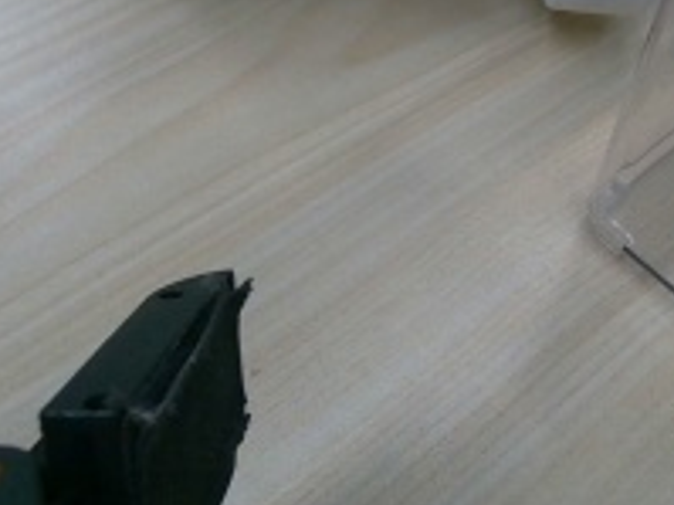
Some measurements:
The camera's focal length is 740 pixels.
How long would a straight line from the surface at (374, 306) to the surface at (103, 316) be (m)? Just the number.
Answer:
0.056
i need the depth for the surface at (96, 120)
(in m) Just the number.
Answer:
0.188
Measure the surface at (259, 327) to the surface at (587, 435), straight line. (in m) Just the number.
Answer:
0.069
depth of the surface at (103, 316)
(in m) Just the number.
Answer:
0.156
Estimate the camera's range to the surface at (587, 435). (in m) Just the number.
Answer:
0.137
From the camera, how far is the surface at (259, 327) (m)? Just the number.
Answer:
0.153
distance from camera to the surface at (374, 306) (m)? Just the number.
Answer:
0.155
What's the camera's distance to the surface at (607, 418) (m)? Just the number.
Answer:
0.138
